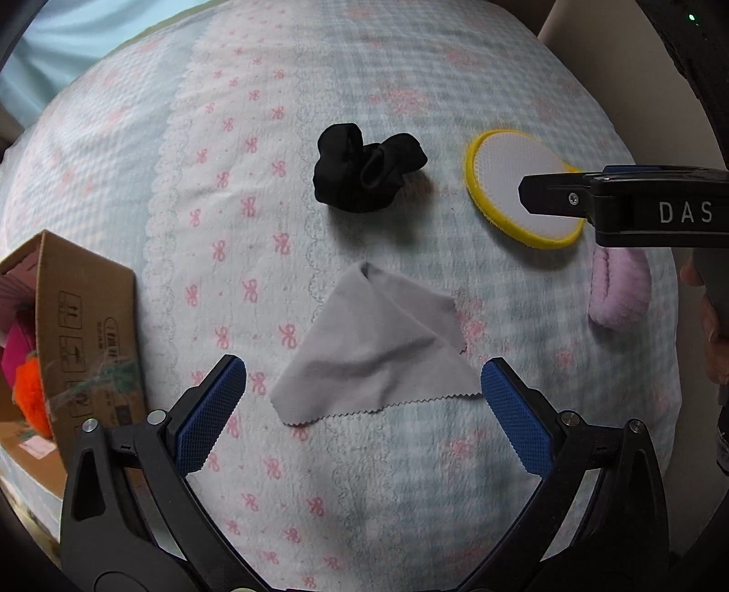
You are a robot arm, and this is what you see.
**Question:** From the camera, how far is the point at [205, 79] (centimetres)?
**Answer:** The depth is 21.7 centimetres.

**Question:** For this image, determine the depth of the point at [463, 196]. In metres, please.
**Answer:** 0.192 metres from the camera.

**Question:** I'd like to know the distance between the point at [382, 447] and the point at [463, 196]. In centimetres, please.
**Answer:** Around 18.3 centimetres.

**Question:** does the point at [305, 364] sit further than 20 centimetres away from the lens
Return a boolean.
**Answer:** False

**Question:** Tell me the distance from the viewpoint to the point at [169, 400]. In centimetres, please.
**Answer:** 15.6 centimetres from the camera.

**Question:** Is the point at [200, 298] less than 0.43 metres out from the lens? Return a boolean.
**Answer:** True

